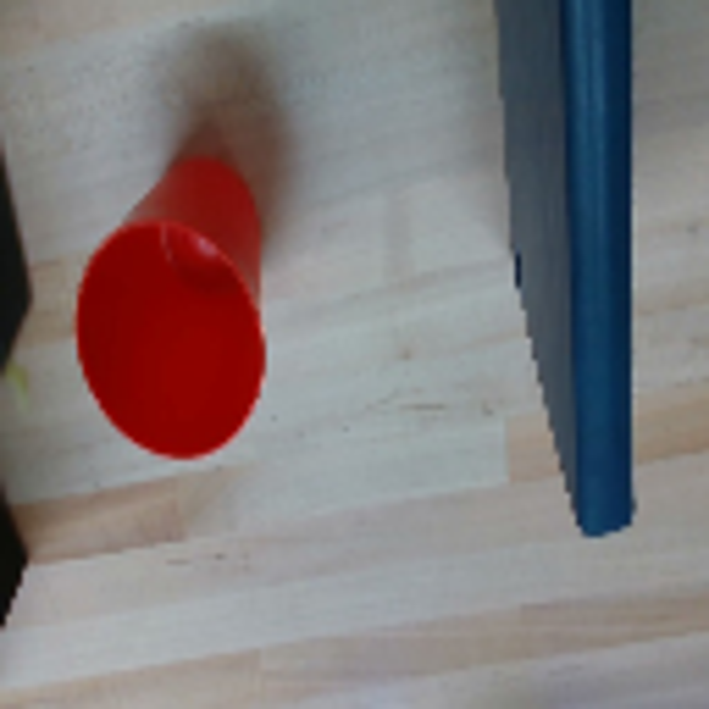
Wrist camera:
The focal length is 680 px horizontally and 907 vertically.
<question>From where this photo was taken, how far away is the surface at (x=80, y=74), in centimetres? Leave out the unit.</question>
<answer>30.8</answer>
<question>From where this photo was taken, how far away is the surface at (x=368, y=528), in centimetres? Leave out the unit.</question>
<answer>39.9</answer>
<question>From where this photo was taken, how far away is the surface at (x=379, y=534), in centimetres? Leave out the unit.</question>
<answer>40.1</answer>
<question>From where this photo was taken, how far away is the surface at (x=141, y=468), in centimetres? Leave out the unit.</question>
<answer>38.6</answer>
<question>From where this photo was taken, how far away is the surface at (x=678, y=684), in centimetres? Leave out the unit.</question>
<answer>43.7</answer>
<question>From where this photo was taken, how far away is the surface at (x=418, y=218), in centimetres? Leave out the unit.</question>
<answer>33.2</answer>
